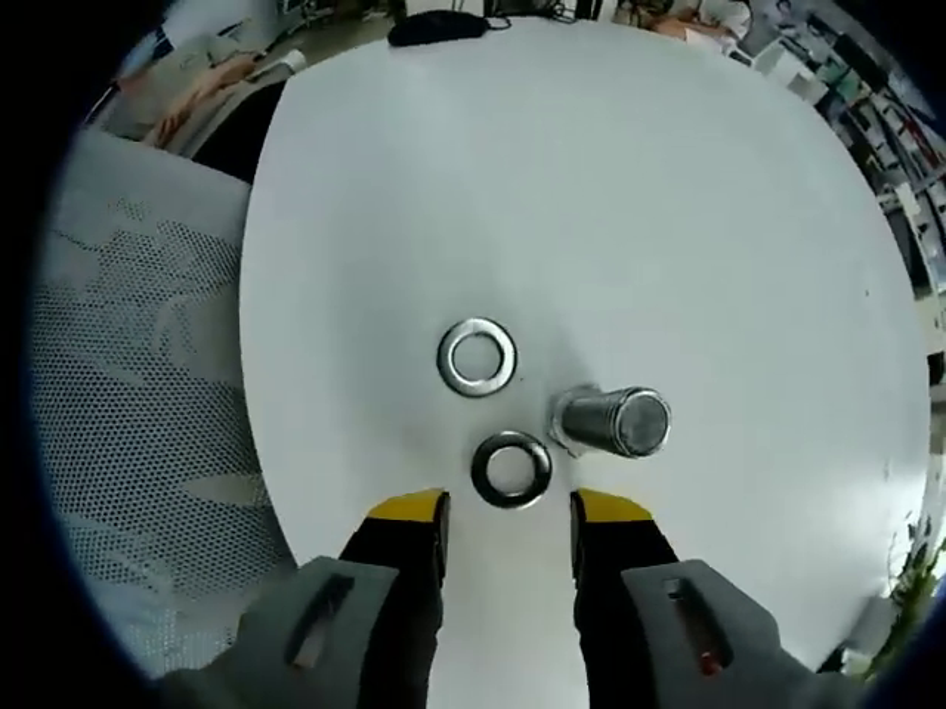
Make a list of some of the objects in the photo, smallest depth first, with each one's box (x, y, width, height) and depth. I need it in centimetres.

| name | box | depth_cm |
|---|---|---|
| metal bolt | [550, 386, 121, 72] | 7.5 |
| metal washer ring | [472, 431, 81, 79] | 13.5 |
| metal washer ring | [438, 318, 79, 79] | 14.6 |

